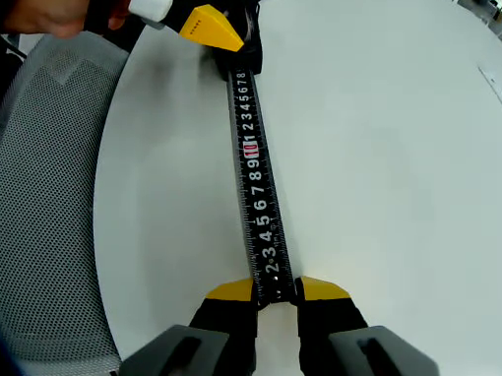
the tape measure range from camera (m) = 0.121
the tape measure grasp width (m) = 0.023
